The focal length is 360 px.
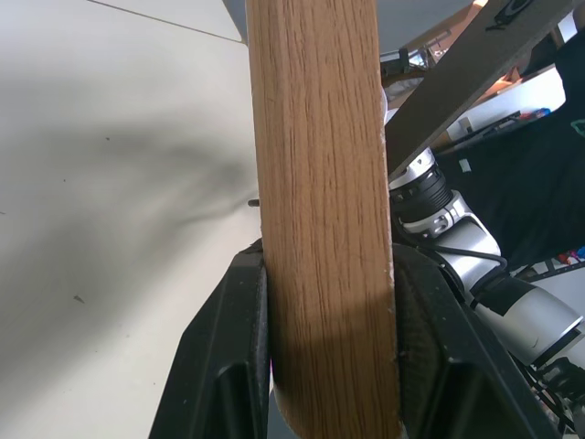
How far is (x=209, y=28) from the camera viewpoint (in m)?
0.54

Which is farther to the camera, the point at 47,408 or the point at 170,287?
the point at 170,287

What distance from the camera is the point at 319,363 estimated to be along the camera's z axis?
7.6 centimetres

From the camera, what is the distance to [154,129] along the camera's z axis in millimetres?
338

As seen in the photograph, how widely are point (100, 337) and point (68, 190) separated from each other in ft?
0.32

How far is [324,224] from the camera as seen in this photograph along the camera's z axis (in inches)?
3.05

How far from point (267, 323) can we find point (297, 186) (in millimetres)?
32

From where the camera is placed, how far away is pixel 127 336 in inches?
9.17

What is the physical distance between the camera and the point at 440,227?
0.35 meters

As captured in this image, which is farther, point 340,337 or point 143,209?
point 143,209

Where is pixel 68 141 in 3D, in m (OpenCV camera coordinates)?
(-0.158, -0.056, 0.251)

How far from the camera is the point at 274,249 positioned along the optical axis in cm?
8.3

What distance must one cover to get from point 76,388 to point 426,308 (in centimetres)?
20.7

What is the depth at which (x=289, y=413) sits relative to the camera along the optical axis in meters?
0.08

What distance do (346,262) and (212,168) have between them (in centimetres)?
33.9

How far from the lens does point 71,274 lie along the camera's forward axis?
217 millimetres

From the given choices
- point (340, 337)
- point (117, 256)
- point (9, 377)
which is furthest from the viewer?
point (117, 256)

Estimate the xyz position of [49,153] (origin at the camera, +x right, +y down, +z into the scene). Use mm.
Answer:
(-160, -44, 235)

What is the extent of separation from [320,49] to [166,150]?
0.29 meters

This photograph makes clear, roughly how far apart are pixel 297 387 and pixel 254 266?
0.093 ft

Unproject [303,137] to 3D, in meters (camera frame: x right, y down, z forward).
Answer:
(0.002, -0.018, 0.081)

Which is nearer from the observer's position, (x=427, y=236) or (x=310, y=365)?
(x=310, y=365)

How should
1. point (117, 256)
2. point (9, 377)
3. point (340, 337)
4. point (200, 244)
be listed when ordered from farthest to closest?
point (200, 244) → point (117, 256) → point (9, 377) → point (340, 337)
